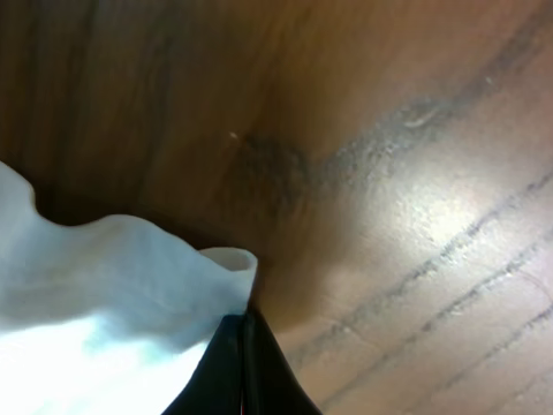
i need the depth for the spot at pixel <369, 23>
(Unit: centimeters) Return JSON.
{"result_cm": 6.8}

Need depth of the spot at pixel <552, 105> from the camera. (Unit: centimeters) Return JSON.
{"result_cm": 7.4}

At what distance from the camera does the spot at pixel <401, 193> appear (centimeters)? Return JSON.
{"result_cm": 8.1}

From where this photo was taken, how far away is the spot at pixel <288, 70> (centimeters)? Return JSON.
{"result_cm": 7.1}

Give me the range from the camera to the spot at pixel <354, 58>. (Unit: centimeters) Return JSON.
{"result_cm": 7.0}

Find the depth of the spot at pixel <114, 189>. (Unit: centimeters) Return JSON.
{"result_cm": 8.1}

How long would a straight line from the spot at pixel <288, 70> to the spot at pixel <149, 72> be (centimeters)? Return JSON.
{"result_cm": 2.7}

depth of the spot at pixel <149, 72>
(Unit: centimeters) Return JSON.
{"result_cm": 7.1}

